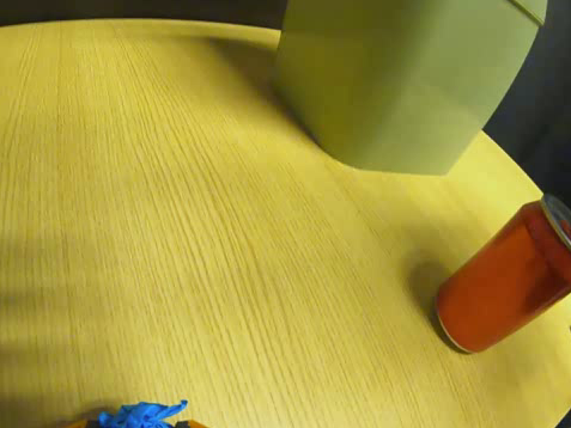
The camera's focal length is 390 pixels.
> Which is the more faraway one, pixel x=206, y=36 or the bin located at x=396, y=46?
pixel x=206, y=36
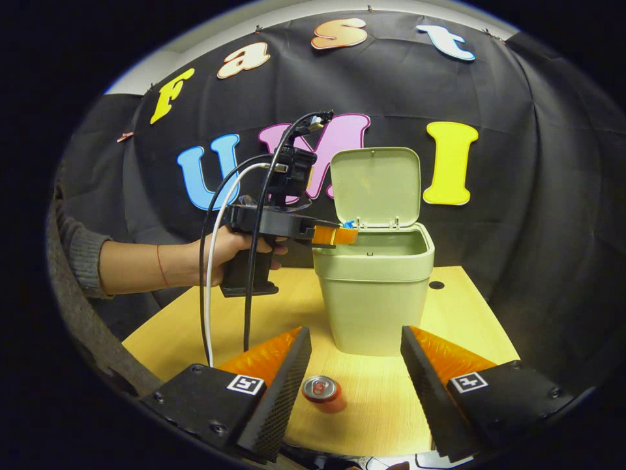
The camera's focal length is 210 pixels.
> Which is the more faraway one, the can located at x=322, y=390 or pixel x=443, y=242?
pixel x=443, y=242
